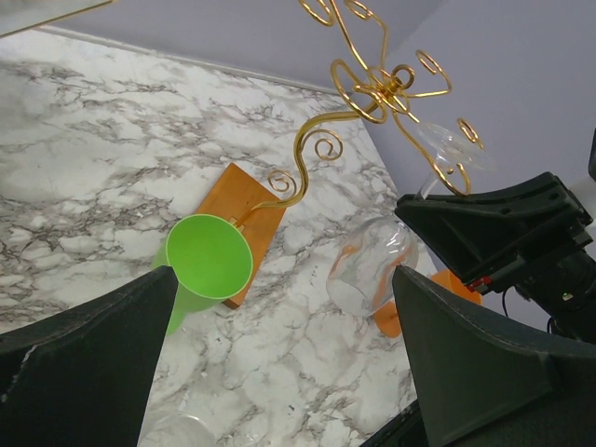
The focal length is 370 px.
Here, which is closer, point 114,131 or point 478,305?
point 478,305

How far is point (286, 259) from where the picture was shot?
60.4 cm

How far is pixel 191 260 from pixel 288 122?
1.606 ft

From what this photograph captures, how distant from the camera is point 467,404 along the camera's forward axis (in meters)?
0.09

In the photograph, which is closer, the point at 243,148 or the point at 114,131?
the point at 114,131

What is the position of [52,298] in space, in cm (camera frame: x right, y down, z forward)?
(-26.4, 7.5, 38.3)

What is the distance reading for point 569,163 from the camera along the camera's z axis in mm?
692

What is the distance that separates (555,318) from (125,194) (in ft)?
1.65

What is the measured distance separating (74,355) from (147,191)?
0.46 meters

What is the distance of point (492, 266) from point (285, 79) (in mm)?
695

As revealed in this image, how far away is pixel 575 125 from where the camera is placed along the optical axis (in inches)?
26.71

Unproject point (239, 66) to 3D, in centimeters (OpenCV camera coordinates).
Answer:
(-12.9, -33.9, 76.2)

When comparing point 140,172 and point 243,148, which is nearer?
point 140,172

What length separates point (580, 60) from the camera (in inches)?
26.10

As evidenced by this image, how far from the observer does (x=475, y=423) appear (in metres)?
0.08

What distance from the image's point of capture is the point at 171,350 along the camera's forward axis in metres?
0.43

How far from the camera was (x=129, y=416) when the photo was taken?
0.11m

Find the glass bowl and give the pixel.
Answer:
(372, 265)
